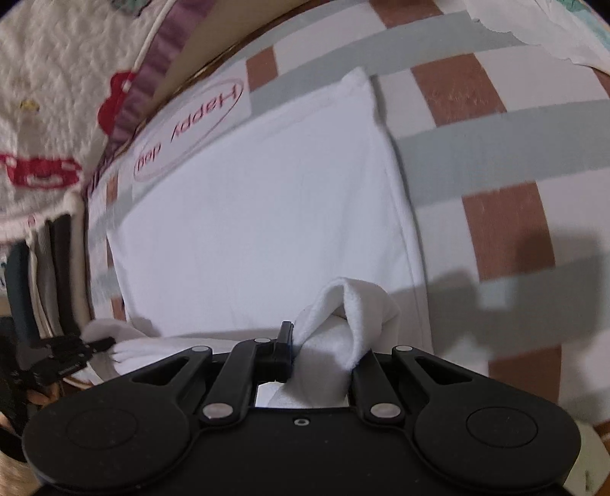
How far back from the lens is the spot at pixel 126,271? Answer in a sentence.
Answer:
The range from the camera to the spot at pixel 126,271 is 421 mm.
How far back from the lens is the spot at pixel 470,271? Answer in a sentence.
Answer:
The range from the camera to the spot at pixel 470,271 is 189 mm.
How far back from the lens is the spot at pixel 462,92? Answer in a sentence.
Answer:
The range from the camera to the spot at pixel 462,92 is 186 mm.
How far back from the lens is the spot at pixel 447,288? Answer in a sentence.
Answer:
The range from the camera to the spot at pixel 447,288 is 197 mm.
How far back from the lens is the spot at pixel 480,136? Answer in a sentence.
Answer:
The range from the camera to the spot at pixel 480,136 is 181 mm.
